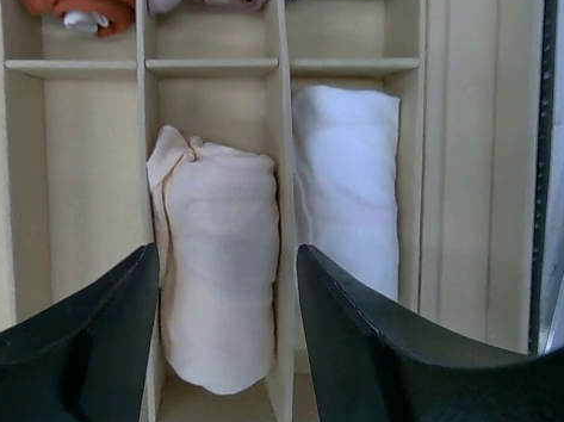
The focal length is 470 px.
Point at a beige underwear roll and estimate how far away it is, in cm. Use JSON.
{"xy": [216, 228], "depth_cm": 18.7}
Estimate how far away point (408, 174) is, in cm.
20.4
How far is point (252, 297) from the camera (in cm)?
19.3
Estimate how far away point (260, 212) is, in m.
0.189
